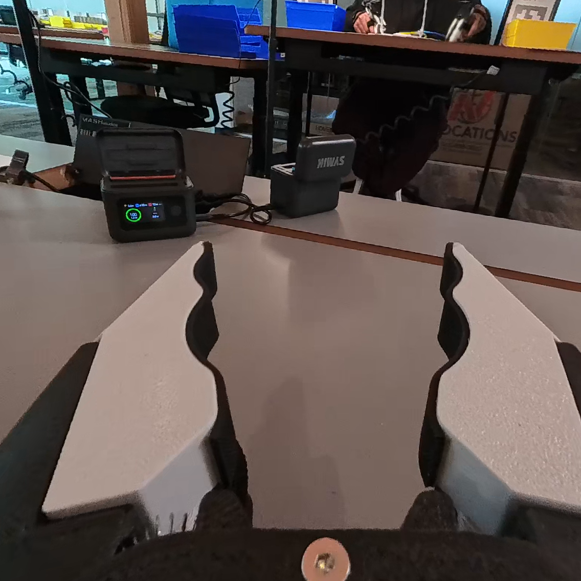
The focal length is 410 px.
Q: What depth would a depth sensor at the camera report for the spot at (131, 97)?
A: Approximately 250 cm.
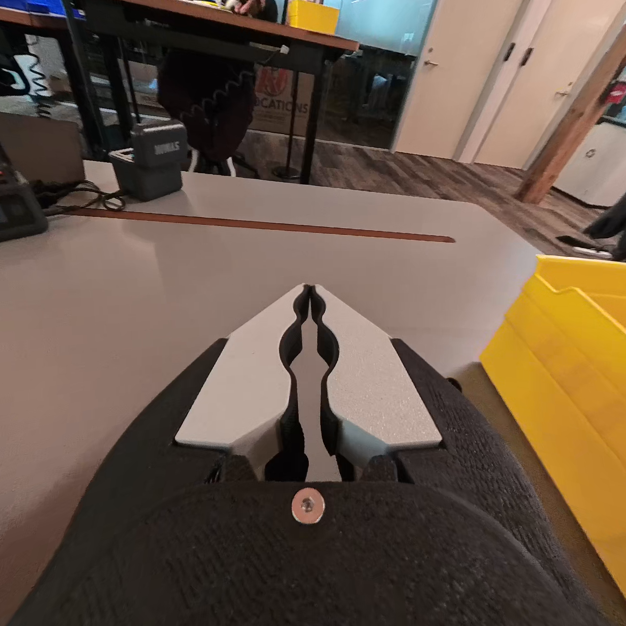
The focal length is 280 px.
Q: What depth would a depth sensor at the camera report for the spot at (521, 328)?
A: Approximately 21 cm.
